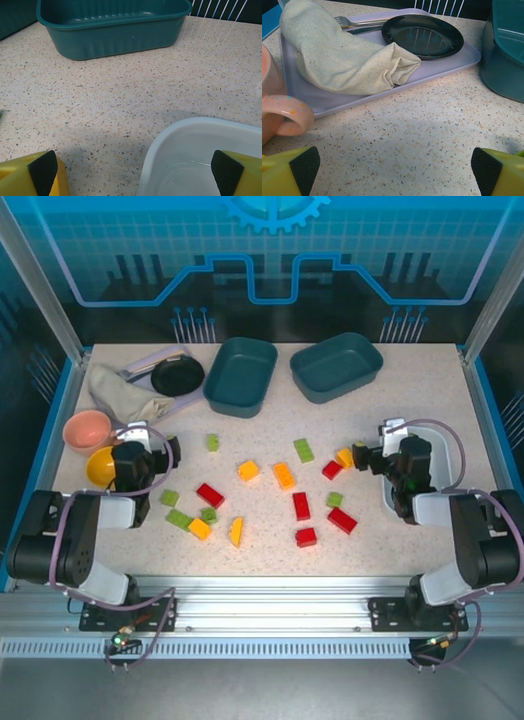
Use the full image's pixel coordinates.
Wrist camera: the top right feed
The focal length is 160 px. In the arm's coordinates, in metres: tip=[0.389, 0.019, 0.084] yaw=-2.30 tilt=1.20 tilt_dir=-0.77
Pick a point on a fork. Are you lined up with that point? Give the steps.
Fork: at (344, 22)
Going straight down, the gripper lands at: (388, 185)
Gap right in the image ≈ -0.093 m
Gap up in the image ≈ 0.271 m
Image right, in the arm's axes = (cos(yaw), sin(yaw)) = (cos(-2.30), sin(-2.30)) = (-0.666, -0.746)
Image up, in the arm's axes = (-sin(yaw), cos(yaw)) = (0.746, -0.666)
Move = gap right × image right + gap up × image up = -0.093 × (-0.666, -0.746) + 0.271 × (0.746, -0.666) = (0.264, -0.111) m
New position = tip + move = (0.389, 0.019) + (0.264, -0.111) = (0.653, -0.092) m
Distance to move = √(0.264² + (-0.111)²) = 0.286 m
Lined up (within 0.02 m)? 0.286 ≥ 0.02, so no
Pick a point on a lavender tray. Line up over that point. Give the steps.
Lavender tray: at (458, 61)
Going straight down, the gripper lands at: (388, 185)
Gap right in the image ≈ 0.115 m
Gap up in the image ≈ 0.195 m
Image right, in the arm's axes = (cos(yaw), sin(yaw)) = (cos(-2.30), sin(-2.30)) = (-0.666, -0.746)
Image up, in the arm's axes = (-sin(yaw), cos(yaw)) = (0.746, -0.666)
Move = gap right × image right + gap up × image up = 0.115 × (-0.666, -0.746) + 0.195 × (0.746, -0.666) = (0.069, -0.216) m
New position = tip + move = (0.389, 0.019) + (0.069, -0.216) = (0.458, -0.197) m
Distance to move = √(0.069² + (-0.216)²) = 0.227 m
Lined up already (within 0.02 m)? 0.227 ≥ 0.02, so no
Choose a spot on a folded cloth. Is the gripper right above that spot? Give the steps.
Folded cloth: at (344, 61)
Going straight down, the gripper lands at: (388, 185)
Gap right in the image ≈ -0.069 m
Gap up in the image ≈ 0.153 m
Image right, in the arm's axes = (cos(yaw), sin(yaw)) = (cos(-2.30), sin(-2.30)) = (-0.666, -0.746)
Image up, in the arm's axes = (-sin(yaw), cos(yaw)) = (0.746, -0.666)
Move = gap right × image right + gap up × image up = -0.069 × (-0.666, -0.746) + 0.153 × (0.746, -0.666) = (0.160, -0.050) m
New position = tip + move = (0.389, 0.019) + (0.160, -0.050) = (0.549, -0.031) m
Distance to move = √(0.160² + (-0.050)²) = 0.168 m
Lined up (within 0.02 m)? 0.168 ≥ 0.02, so no
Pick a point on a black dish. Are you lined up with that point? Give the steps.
Black dish: at (425, 34)
Going straight down, the gripper lands at: (388, 185)
Gap right in the image ≈ 0.064 m
Gap up in the image ≈ 0.262 m
Image right, in the arm's axes = (cos(yaw), sin(yaw)) = (cos(-2.30), sin(-2.30)) = (-0.666, -0.746)
Image up, in the arm's axes = (-sin(yaw), cos(yaw)) = (0.746, -0.666)
Move = gap right × image right + gap up × image up = 0.064 × (-0.666, -0.746) + 0.262 × (0.746, -0.666) = (0.153, -0.222) m
New position = tip + move = (0.389, 0.019) + (0.153, -0.222) = (0.542, -0.203) m
Distance to move = √(0.153² + (-0.222)²) = 0.270 m
Lined up (within 0.02 m)? 0.270 ≥ 0.02, so no
